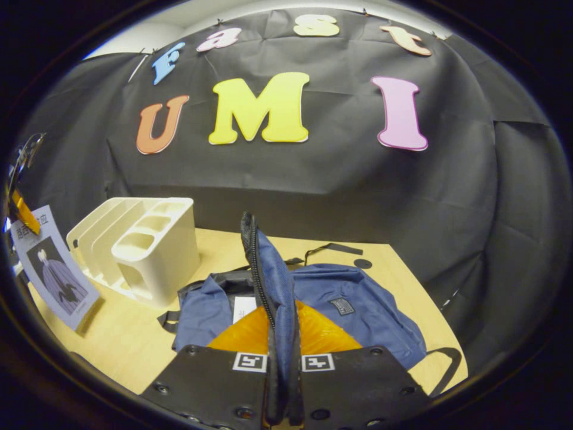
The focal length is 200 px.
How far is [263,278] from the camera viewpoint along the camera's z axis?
0.133 m

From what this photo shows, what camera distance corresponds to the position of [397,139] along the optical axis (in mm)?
481

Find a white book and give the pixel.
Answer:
(243, 307)

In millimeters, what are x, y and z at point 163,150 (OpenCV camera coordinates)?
(-514, -328, 674)

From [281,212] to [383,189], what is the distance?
345 millimetres

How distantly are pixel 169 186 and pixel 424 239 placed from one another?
39.52 inches

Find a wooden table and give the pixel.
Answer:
(113, 340)

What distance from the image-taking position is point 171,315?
10.71 inches

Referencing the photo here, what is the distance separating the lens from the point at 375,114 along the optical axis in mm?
484

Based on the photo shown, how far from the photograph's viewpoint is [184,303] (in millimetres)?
291

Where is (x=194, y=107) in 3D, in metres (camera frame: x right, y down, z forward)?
(-0.359, -0.501, 0.615)

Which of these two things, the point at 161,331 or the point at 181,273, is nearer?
the point at 161,331

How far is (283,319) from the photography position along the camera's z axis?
103mm

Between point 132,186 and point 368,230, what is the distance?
109.0cm

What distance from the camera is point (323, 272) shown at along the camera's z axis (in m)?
0.400

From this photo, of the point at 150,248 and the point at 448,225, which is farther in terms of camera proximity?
the point at 448,225

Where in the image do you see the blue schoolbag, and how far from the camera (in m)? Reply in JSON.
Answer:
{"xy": [363, 304], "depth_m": 0.305}

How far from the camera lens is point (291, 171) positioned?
0.604m

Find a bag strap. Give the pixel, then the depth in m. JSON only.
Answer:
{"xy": [330, 246], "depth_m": 0.634}

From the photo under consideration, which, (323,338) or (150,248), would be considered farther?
(150,248)

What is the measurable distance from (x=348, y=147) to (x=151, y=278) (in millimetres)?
617

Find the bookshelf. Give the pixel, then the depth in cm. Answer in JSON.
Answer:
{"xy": [142, 245], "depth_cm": 31.6}
